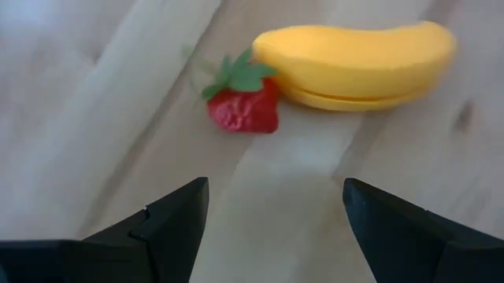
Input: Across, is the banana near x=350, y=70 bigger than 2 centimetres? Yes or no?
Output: Yes.
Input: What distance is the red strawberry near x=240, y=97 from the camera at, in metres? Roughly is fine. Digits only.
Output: 0.10
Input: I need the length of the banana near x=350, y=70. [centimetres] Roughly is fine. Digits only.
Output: 8
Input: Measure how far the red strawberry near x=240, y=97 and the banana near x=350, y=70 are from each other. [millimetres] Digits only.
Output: 46
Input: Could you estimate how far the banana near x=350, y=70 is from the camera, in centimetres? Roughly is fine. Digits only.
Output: 10
